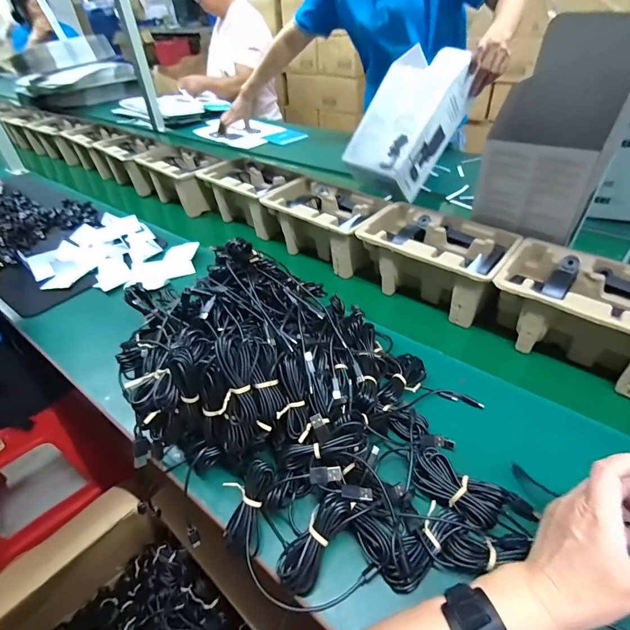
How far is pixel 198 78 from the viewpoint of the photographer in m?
1.849

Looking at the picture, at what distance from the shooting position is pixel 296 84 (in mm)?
2101

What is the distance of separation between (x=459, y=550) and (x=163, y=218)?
1013mm

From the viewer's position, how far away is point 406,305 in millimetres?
650

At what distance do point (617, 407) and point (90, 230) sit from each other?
95.7cm

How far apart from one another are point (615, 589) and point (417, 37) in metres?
1.185

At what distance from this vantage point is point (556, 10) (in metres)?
1.444

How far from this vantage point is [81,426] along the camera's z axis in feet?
3.096

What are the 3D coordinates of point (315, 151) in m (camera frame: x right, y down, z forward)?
(0.001, -0.538, 1.232)

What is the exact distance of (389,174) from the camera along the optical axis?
0.784 meters

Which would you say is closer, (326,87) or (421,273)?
(421,273)

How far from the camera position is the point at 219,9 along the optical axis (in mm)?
1782

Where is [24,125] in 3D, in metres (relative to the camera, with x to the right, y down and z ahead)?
(-0.999, -0.653, 1.292)

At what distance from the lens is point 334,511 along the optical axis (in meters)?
0.353

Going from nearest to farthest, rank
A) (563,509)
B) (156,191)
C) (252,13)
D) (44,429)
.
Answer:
1. (563,509)
2. (44,429)
3. (156,191)
4. (252,13)

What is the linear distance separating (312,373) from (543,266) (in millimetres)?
394

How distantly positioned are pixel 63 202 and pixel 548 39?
3.608ft

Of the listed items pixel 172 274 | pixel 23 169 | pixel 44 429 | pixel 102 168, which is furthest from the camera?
pixel 23 169

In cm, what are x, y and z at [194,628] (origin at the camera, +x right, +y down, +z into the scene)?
(-20.1, 52.2, 62.7)

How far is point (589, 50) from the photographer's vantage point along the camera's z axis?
0.531 metres

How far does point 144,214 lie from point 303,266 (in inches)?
24.17

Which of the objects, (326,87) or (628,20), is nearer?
(628,20)

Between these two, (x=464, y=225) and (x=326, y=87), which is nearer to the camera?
(x=464, y=225)
